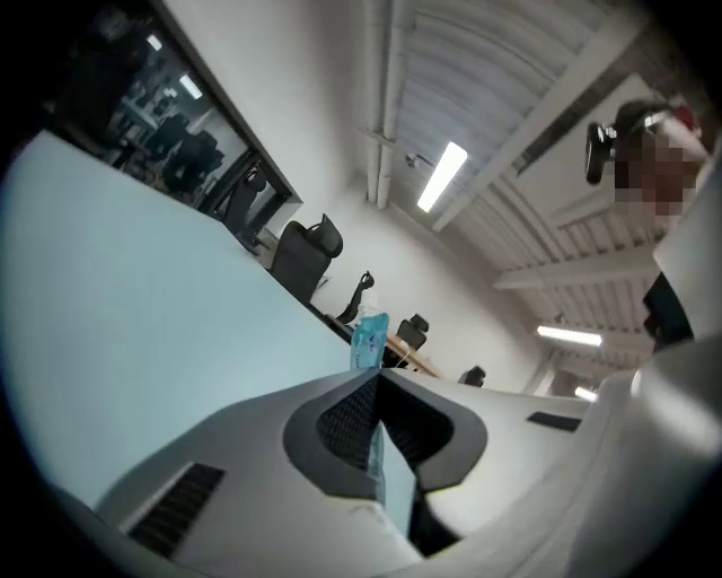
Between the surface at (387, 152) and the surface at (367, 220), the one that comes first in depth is the surface at (387, 152).
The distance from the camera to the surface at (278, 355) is 0.29 meters.
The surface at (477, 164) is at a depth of 1.62 meters.
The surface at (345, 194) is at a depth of 3.00 meters.
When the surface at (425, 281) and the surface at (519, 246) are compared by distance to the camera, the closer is the surface at (519, 246).
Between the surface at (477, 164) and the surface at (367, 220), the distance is 2.03 meters.
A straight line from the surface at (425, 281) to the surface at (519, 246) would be 1.68 meters long.
